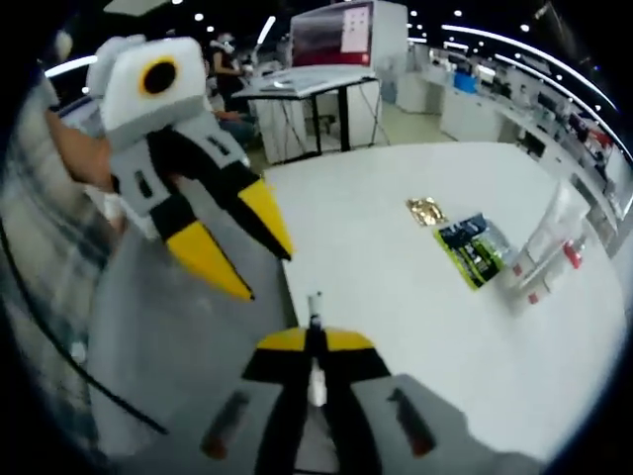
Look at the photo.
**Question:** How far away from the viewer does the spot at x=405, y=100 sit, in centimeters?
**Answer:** Approximately 283.6 cm

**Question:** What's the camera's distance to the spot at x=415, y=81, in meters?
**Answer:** Approximately 2.421 m

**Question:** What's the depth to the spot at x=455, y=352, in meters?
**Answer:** Approximately 0.177 m

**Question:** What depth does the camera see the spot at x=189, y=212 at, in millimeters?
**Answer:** Approximately 93 mm

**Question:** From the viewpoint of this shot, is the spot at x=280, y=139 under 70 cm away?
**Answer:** No

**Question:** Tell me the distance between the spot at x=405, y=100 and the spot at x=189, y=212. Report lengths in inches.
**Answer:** Approximately 156.4 in

